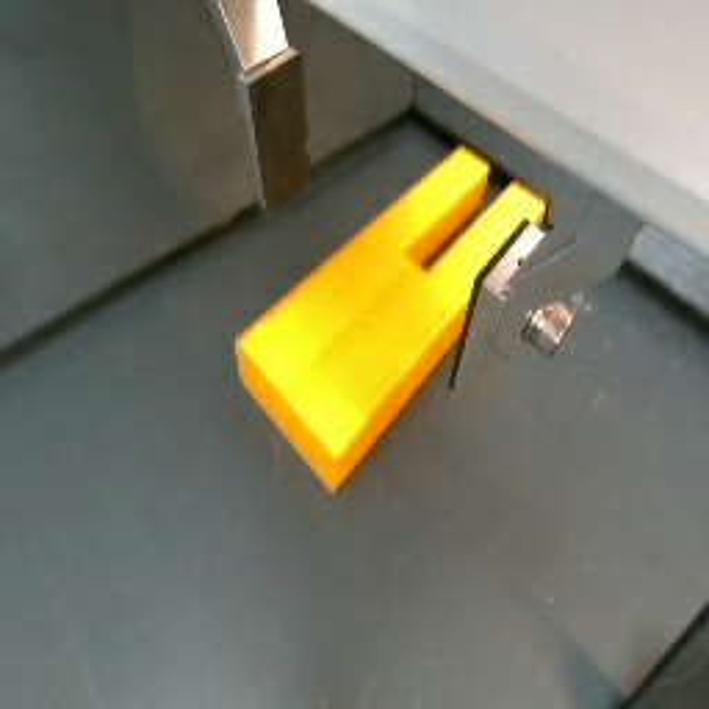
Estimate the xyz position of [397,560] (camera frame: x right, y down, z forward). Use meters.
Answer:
(0.017, 0.052, 0.144)

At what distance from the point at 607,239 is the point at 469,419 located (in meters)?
0.094

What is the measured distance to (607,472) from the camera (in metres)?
0.165

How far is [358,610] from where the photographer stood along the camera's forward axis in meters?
0.136

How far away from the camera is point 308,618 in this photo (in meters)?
0.133

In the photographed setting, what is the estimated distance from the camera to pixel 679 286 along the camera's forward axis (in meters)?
0.200

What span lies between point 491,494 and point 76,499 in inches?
5.76

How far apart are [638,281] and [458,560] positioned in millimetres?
152

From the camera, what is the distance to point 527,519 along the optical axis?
6.07 inches

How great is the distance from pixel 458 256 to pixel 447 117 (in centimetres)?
10.5

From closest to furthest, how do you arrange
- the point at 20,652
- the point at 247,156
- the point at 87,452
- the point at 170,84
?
1. the point at 20,652
2. the point at 87,452
3. the point at 170,84
4. the point at 247,156

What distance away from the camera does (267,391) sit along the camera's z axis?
0.515ft

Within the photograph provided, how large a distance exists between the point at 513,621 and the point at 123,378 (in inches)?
6.19

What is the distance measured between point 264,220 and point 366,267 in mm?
70

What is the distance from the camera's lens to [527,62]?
0.062 m

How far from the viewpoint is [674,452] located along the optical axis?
171 millimetres

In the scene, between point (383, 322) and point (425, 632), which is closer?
point (425, 632)

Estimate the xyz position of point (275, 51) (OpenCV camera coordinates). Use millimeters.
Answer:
(-21, -69, 130)

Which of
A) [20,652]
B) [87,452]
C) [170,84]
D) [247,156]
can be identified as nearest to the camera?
[20,652]

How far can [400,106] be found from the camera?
0.265m

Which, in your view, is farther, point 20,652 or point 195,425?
point 195,425

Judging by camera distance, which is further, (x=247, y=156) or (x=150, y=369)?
(x=247, y=156)

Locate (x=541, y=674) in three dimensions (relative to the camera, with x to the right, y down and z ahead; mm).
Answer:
(59, 73, 130)
